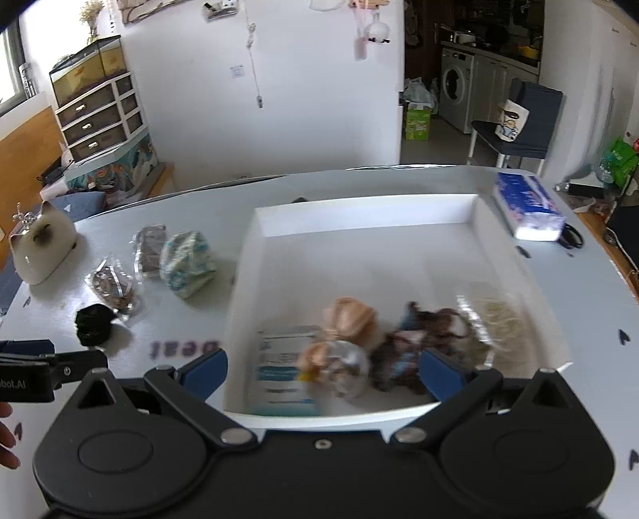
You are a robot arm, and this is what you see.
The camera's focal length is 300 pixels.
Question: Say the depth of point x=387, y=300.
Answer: Looking through the camera, point x=387, y=300 is about 0.334 m away.

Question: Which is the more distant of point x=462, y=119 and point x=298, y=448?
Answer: Of the two, point x=462, y=119 and point x=298, y=448, the farther is point x=462, y=119.

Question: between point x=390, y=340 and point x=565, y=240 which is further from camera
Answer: When point x=390, y=340 and point x=565, y=240 are compared by camera distance, the farther is point x=565, y=240.

